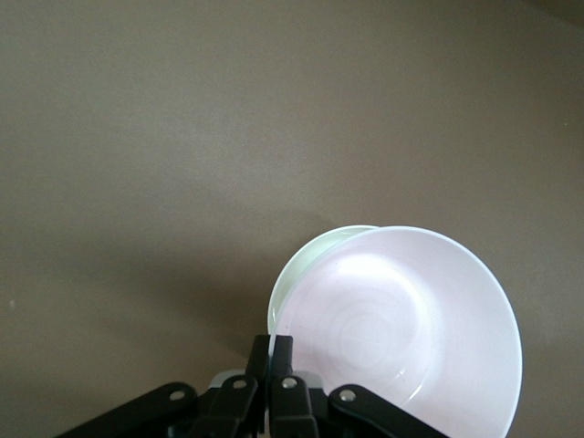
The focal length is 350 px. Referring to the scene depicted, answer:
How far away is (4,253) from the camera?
0.235m

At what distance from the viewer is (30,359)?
9.43 inches

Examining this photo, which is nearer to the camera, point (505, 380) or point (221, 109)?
point (505, 380)

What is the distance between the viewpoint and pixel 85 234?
24.2 centimetres

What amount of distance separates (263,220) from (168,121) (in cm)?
9.6

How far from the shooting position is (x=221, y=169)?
25.4 cm

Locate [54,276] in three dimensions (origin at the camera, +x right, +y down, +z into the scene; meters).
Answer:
(-0.165, 0.037, 0.240)

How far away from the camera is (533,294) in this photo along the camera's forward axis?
0.293 meters

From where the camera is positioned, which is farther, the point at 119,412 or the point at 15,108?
the point at 15,108

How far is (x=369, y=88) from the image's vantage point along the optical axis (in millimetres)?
267

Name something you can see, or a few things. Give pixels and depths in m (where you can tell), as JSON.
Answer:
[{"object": "pink bowl", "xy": [401, 328], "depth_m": 0.201}, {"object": "white bowl", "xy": [315, 253]}]

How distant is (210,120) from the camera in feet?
0.825

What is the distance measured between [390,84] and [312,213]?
0.379 ft

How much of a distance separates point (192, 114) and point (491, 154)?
23.4 cm

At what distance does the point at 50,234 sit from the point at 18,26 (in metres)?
0.139

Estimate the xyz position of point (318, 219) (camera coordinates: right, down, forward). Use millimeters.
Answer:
(17, -3, 265)

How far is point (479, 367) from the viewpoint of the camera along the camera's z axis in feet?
0.578

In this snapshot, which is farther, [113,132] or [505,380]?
[113,132]
